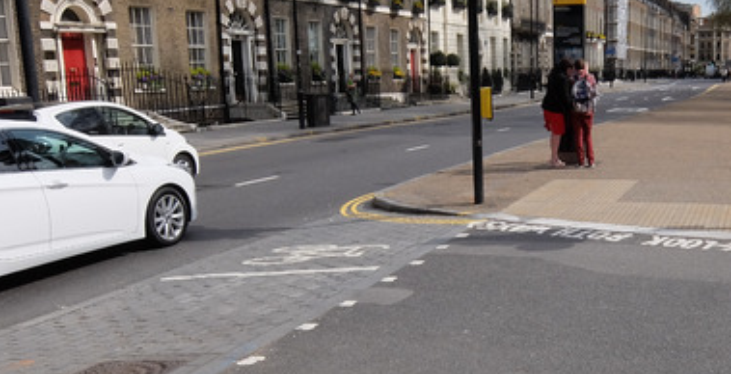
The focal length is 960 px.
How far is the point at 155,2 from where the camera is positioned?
30689mm

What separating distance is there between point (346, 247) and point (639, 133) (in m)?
16.1

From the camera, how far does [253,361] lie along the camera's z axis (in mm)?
6137

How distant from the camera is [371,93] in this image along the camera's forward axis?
4283 cm

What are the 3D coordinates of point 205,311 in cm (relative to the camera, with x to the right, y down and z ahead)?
(-121, 96, 760)

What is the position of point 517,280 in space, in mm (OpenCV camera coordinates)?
(1265, 781, 7897)

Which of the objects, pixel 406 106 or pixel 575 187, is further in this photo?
pixel 406 106

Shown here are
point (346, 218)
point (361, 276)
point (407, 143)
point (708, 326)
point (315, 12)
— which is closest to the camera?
point (708, 326)

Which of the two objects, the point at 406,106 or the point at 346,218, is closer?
the point at 346,218

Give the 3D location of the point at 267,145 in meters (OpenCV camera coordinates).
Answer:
(-2.36, -0.99, 24.38)

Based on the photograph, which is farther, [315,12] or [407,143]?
[315,12]

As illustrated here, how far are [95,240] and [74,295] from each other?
3.77 ft

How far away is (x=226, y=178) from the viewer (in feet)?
56.0

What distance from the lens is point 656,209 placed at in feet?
36.5

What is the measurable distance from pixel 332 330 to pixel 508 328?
1.22 metres

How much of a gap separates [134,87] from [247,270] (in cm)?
2117

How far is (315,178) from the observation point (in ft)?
53.7

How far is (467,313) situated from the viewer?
6954mm

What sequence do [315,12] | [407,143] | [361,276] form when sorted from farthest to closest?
[315,12]
[407,143]
[361,276]

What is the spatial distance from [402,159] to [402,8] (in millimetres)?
29497

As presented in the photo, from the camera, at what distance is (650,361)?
5.61m

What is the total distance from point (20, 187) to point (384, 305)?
3.64 metres

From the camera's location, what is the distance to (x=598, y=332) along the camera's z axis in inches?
247
